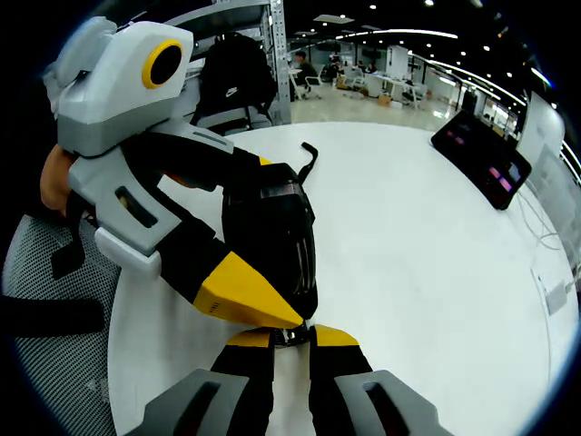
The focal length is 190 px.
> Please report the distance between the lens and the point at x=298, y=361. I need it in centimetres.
11.0
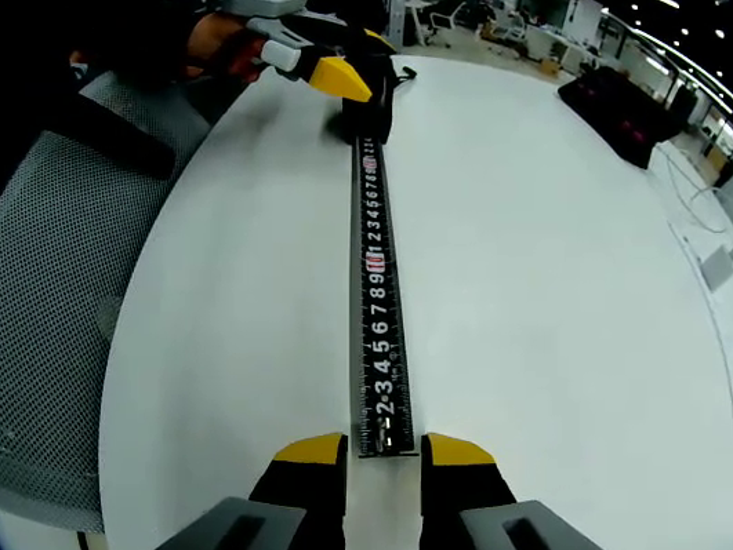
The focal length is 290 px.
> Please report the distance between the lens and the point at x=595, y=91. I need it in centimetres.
33.0
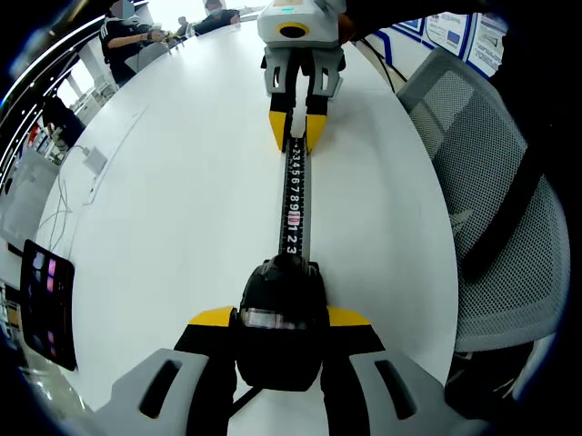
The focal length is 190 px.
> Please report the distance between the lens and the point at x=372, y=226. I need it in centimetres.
18.2
